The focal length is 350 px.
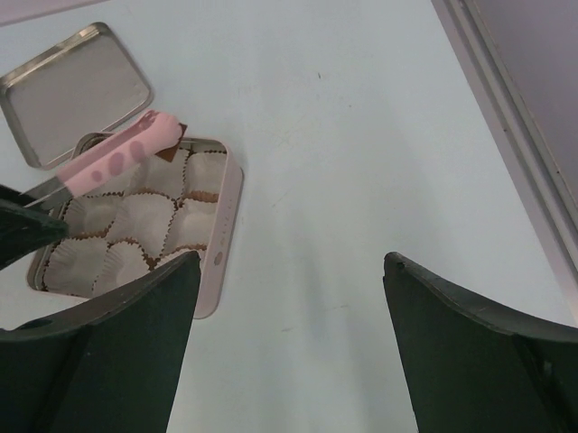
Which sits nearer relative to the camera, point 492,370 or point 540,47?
point 492,370

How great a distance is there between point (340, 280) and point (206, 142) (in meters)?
0.205

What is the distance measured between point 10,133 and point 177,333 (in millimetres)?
525

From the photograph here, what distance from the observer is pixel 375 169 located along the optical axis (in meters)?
0.398

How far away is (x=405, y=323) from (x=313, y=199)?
281 millimetres

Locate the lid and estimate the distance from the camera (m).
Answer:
(77, 95), 0.490 m

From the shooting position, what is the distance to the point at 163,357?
10.9cm

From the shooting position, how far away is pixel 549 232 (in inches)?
14.20

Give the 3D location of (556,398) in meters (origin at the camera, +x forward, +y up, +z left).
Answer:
(0.056, -0.029, -0.042)

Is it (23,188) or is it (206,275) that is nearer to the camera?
(206,275)

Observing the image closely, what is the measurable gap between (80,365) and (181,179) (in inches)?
13.50

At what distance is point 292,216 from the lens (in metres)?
0.391

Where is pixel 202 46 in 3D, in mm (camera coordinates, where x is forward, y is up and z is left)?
(492, 242, 126)

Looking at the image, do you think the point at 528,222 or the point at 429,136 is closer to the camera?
the point at 528,222

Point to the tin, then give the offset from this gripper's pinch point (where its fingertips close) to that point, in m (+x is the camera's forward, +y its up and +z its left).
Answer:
(226,234), offset (0.226, 0.000, 0.069)

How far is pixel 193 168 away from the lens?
401 millimetres

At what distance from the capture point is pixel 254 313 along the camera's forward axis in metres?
0.361

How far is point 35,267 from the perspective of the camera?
35.2cm

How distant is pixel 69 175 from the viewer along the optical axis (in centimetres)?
24.1
